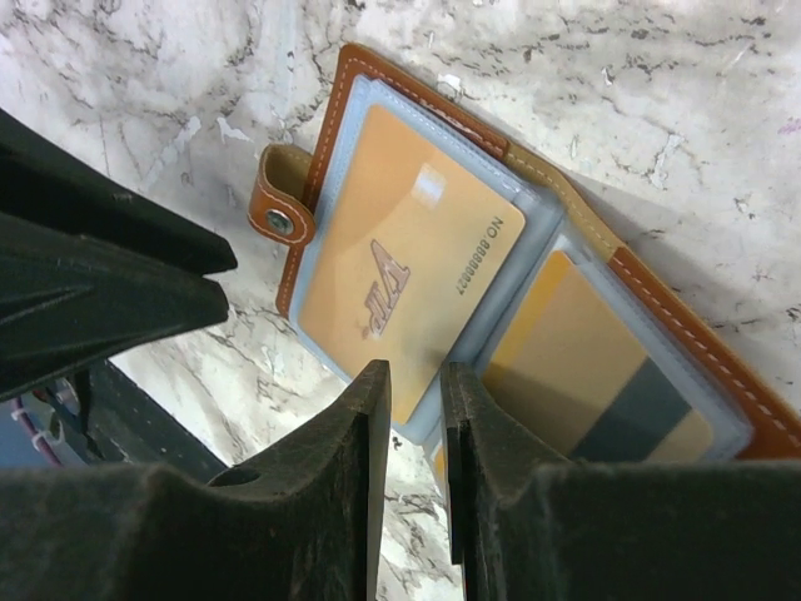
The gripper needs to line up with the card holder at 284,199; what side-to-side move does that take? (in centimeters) I need to move sideways to line up with the card holder at 284,199, and the move is 4.0 cm to the left.
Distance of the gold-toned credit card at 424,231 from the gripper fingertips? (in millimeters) Right now, the gold-toned credit card at 424,231 is 38 mm from the gripper tips.
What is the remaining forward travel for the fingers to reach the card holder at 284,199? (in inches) Counting only the direction the gripper points, the card holder at 284,199 is ahead of the jaw tips by 1.8 in.
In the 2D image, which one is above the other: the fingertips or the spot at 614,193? The spot at 614,193 appears above the fingertips in the 2D image.
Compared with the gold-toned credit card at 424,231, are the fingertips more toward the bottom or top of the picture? The fingertips are nearer the bottom of the picture than the gold-toned credit card at 424,231.
